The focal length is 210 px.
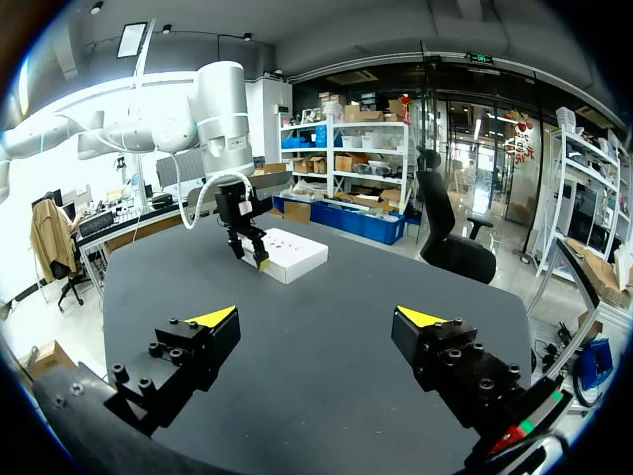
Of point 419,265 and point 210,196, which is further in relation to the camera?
point 210,196

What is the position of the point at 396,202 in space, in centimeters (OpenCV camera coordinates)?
(103.6, -45.5, 257.3)

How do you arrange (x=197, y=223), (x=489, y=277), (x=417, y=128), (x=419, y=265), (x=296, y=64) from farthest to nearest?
(x=296, y=64) → (x=417, y=128) → (x=489, y=277) → (x=197, y=223) → (x=419, y=265)

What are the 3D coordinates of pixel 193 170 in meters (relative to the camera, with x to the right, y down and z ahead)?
(-1.825, -0.994, 2.632)

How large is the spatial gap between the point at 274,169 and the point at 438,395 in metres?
2.66

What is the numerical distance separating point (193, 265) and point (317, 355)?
41.0 centimetres

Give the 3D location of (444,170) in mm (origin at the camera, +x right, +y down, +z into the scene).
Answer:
(2923, -1538, 4006)

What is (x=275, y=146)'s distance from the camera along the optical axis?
12.041 feet

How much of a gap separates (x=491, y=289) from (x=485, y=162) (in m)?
4.81

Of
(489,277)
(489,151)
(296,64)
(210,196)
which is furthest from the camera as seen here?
(489,151)

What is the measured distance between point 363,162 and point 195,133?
2823mm

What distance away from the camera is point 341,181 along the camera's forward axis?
3186 mm

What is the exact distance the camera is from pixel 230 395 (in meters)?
0.19

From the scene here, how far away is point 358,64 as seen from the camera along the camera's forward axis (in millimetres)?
2537

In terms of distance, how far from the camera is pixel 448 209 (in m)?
1.35

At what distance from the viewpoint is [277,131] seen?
359.9 cm

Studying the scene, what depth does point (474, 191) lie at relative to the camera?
3.66 meters

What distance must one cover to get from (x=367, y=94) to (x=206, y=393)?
303.3 cm

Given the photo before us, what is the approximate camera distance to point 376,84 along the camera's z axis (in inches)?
132.48

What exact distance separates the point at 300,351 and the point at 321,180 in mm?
3560

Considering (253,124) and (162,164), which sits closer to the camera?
(162,164)

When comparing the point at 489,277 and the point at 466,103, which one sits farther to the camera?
the point at 466,103

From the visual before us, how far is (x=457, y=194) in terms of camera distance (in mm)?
3952
